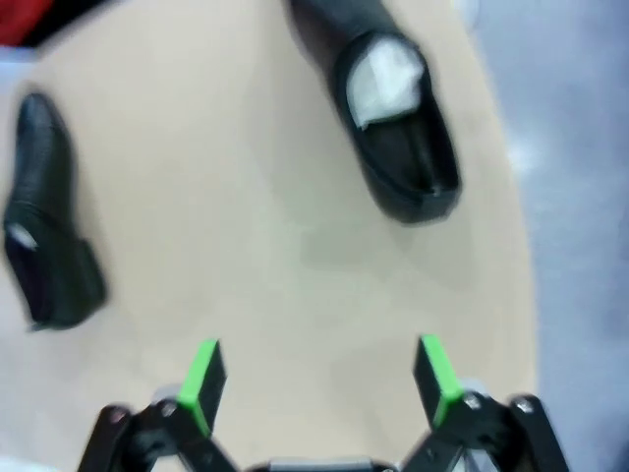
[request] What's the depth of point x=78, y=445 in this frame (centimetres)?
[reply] 39.1
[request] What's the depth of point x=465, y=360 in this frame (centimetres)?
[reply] 32.8
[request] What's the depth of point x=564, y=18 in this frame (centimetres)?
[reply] 101.7
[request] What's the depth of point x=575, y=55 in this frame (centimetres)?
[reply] 103.9
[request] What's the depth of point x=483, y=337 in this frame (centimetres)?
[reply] 32.3
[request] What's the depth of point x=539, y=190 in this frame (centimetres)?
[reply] 113.8
